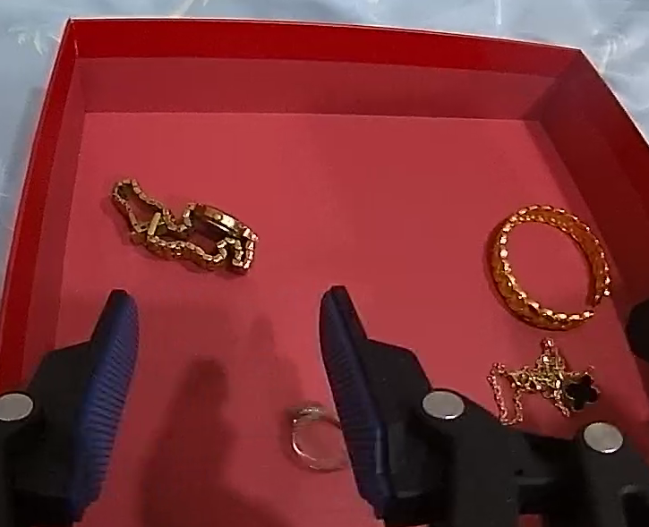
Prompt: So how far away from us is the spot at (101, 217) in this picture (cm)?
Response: 19.0 cm.

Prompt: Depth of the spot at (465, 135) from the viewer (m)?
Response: 0.258 m.

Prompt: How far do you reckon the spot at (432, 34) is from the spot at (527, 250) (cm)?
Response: 10.1 cm.

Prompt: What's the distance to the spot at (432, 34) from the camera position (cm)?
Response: 22.0 cm.

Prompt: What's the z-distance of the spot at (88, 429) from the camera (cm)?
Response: 7.8 cm.

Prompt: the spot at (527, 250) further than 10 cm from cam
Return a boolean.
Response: True

